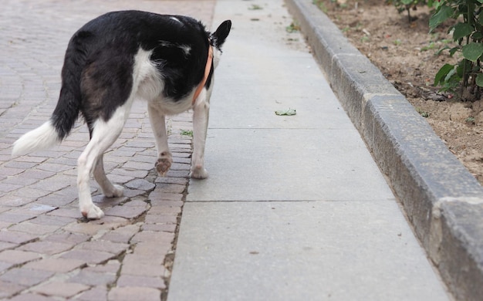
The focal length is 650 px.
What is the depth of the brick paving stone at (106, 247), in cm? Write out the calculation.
Edge pixels: (82, 243), (125, 249)
Physical size ~ 23.2 cm
Size in the image = sqrt((125 - 82)**2 + (249 - 243)**2) = 43 px
Depth = focal length * physical size / size in the image = 650 * 23.2 / 43 = 350.7 cm
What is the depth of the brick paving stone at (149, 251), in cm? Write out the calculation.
Edge pixels: (134, 246), (166, 254)
Physical size ~ 17.1 cm
Size in the image = sqrt((166 - 134)**2 + (254 - 246)**2) = 33 px
Depth = focal length * physical size / size in the image = 650 * 17.1 / 33 = 336.8 cm
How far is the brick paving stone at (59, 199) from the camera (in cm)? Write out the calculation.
Edge pixels: (38, 200), (76, 197)
Physical size ~ 24.2 cm
Size in the image = sqrt((76 - 38)**2 + (200 - 197)**2) = 38 px
Depth = focal length * physical size / size in the image = 650 * 24.2 / 38 = 413.9 cm
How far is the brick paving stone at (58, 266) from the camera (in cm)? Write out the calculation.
Edge pixels: (27, 263), (82, 266)
Physical size ~ 27.1 cm
Size in the image = sqrt((82 - 27)**2 + (266 - 263)**2) = 55 px
Depth = focal length * physical size / size in the image = 650 * 27.1 / 55 = 320.3 cm
